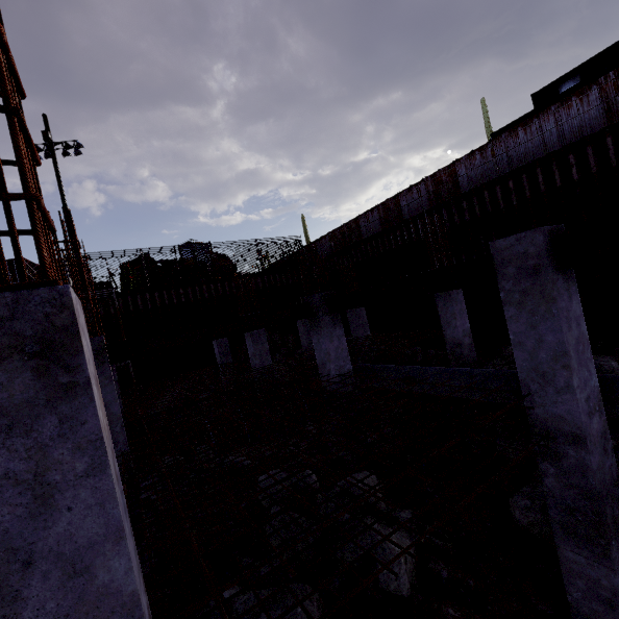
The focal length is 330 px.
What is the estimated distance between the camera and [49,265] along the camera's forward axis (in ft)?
5.46

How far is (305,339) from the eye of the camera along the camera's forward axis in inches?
756

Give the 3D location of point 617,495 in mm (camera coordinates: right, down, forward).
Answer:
(3726, 2248, 3967)

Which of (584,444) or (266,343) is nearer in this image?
(584,444)

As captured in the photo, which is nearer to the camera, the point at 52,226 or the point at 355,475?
the point at 52,226

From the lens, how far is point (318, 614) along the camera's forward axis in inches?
172

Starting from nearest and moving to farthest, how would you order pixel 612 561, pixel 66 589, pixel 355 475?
1. pixel 66 589
2. pixel 612 561
3. pixel 355 475

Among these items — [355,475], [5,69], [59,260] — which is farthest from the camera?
[355,475]

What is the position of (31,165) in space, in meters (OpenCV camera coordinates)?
(-1.48, -0.77, 1.80)

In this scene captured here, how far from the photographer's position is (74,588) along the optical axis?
1.41m

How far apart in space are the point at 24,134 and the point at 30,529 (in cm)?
181

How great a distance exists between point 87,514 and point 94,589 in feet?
1.03

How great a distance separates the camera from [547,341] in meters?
3.90

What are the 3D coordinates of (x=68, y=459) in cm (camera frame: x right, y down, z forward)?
(-103, 64, 144)

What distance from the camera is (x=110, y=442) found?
74.7 inches

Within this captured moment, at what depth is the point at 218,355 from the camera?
55.0 ft

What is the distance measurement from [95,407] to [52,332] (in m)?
0.38

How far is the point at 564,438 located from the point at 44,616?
16.0 feet

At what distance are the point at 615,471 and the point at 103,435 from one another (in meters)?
5.48

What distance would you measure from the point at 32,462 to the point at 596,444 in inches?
205

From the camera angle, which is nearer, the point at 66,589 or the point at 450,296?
the point at 66,589

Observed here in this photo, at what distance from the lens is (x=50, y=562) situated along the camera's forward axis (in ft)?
4.52

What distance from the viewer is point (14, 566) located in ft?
4.34
